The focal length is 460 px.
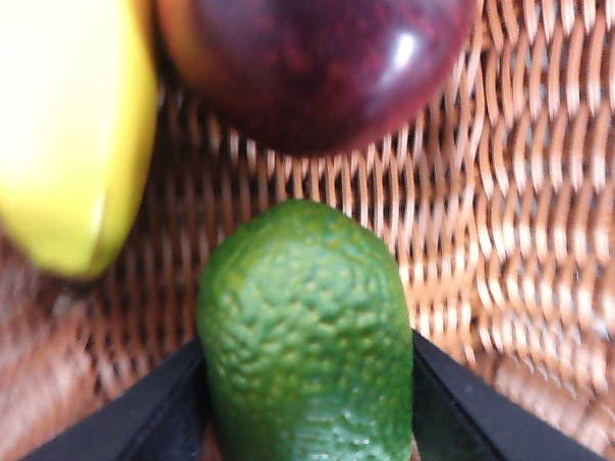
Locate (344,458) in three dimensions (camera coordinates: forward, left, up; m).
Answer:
(0.085, -0.007, -0.042)

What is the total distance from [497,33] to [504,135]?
0.031m

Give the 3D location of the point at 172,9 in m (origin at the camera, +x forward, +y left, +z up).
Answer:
(0.093, 0.027, 0.044)

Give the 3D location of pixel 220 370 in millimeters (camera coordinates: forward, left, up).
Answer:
(89, 17, -27)

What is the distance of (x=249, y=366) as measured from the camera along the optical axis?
0.084 m

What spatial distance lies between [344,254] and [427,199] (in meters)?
0.076

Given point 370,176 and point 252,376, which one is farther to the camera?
point 370,176

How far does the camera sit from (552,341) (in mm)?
145

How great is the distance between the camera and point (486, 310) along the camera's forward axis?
16.2 cm

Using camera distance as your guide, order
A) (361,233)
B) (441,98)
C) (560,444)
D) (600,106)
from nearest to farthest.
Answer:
(560,444)
(361,233)
(600,106)
(441,98)

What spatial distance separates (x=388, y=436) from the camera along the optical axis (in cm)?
8.9

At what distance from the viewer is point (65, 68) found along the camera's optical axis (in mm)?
94

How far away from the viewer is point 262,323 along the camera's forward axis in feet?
0.274

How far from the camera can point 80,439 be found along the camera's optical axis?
0.245ft

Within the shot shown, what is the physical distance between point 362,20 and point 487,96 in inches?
3.19

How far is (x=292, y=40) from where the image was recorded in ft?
0.270

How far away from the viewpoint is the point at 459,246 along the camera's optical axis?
0.159 metres

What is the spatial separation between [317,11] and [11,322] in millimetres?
111

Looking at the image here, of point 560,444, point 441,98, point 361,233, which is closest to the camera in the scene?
point 560,444

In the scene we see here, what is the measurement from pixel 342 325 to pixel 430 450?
38mm

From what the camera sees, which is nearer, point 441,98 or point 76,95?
point 76,95

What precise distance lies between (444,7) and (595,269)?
0.296 ft

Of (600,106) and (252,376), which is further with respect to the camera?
(600,106)
